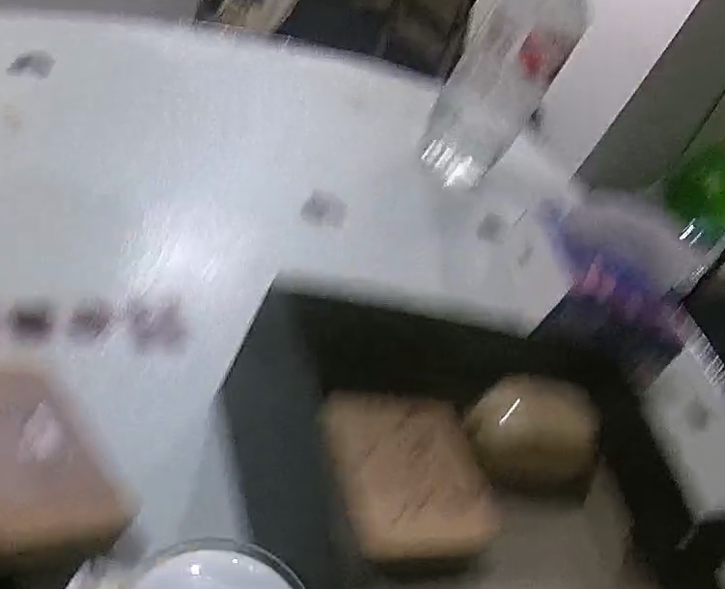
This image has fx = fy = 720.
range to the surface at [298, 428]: 22.3 centimeters
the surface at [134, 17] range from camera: 109.3 centimeters
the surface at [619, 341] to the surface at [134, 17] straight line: 95.9 centimeters
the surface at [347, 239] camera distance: 42.4 centimeters
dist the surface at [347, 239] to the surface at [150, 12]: 86.9 centimeters
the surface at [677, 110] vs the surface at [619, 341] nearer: The surface at [619, 341]
